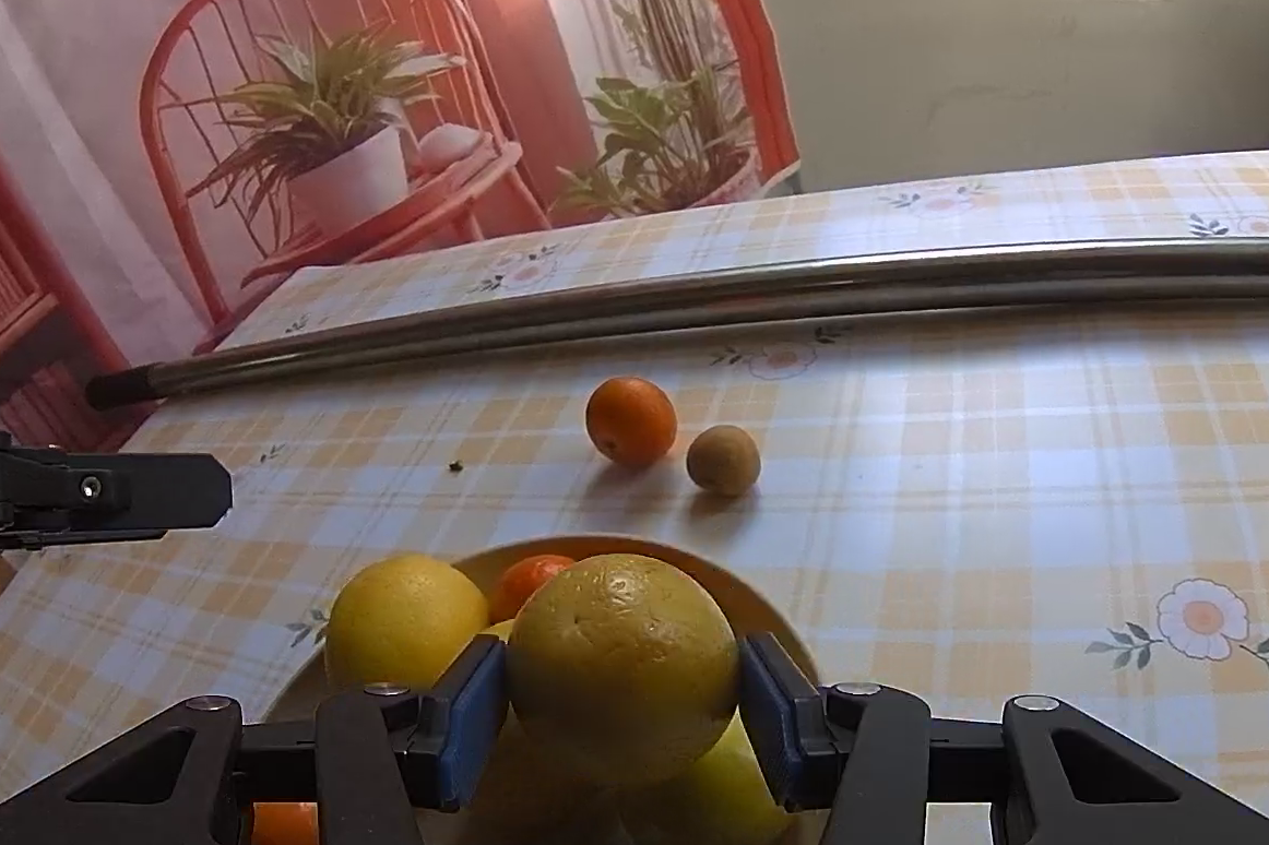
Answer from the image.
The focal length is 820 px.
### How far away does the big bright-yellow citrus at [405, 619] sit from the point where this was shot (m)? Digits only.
0.237

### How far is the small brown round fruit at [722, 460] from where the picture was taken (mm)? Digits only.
299

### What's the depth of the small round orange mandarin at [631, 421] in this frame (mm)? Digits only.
322

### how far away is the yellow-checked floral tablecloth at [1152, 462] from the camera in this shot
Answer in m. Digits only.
0.246

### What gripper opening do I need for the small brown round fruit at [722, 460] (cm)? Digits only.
2.9

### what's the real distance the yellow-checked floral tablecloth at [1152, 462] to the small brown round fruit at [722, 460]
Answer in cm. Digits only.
16.0

